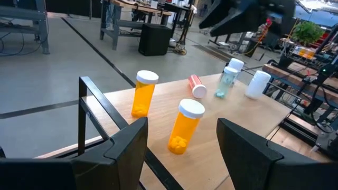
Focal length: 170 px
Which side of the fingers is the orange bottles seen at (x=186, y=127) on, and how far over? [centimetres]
0.6 cm to the right
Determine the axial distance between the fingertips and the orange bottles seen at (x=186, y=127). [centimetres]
6.0 cm
